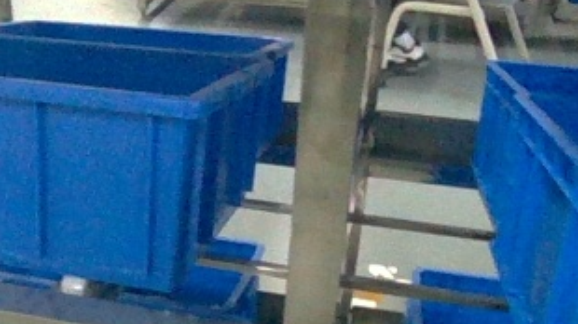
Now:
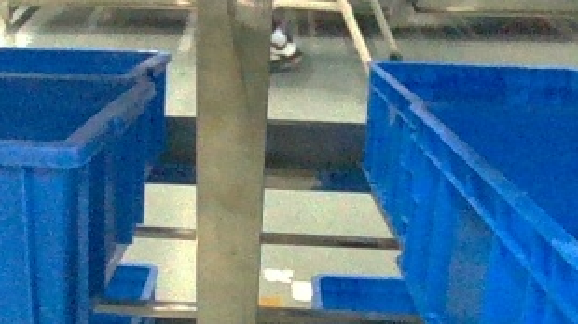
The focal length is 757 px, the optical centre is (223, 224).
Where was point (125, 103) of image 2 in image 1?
[246, 74]
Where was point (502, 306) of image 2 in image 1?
[572, 270]
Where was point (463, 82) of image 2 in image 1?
out of view
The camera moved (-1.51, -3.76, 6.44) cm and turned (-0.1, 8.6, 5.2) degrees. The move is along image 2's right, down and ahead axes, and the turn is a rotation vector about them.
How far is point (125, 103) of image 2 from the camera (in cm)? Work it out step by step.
Match in image 1: (246, 74)
Lens distortion: small
Without the rotation = (246, 74) rotated by (0.1, -8.6, -5.2) degrees = (118, 75)
Disparity in y = 75 − 103 = -28 px
Pixels from centre = 75 − 224 = -149 px
Depth = (focal length × move down − pixels from centre × move ahead) ÷ disparity = (757 × (-3.76) − (-149) × 6.44) ÷ (-28) = (-2846.32 − (-959.56)) ÷ (-28) = -1886.76 ÷ (-28) = 67.4 cm
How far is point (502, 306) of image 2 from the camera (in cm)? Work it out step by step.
Match in image 1: (572, 270)
Lens distortion: small
Without the rotation = (572, 270) rotated by (0.1, -8.6, -5.2) degrees = (445, 241)
Disparity in y = 241 − 306 = -65 px
Pixels from centre = 241 − 224 = 17 px
Depth = (focal length × move down − pixels from centre × move ahead) ÷ disparity = (757 × (-3.76) − 17 × 6.44) ÷ (-65) = (-2846.32 − 109.48) ÷ (-65) = -2955.8 ÷ (-65) = 45.5 cm
